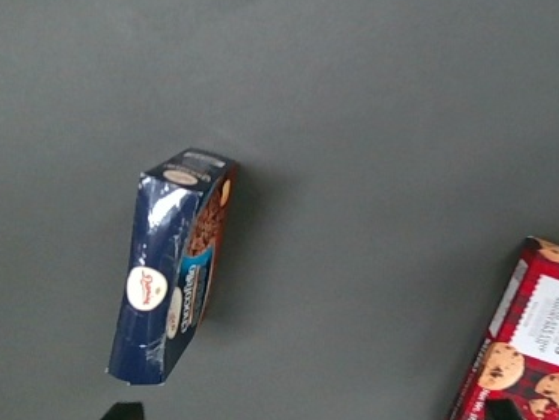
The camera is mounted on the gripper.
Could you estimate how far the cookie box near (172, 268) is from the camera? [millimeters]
402 millimeters
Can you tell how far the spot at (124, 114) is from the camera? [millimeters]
484 millimeters
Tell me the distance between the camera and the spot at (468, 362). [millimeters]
501 millimeters
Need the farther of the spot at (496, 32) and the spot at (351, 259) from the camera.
the spot at (351, 259)
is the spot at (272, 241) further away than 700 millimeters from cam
no
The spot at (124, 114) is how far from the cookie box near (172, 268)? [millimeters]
151 millimeters
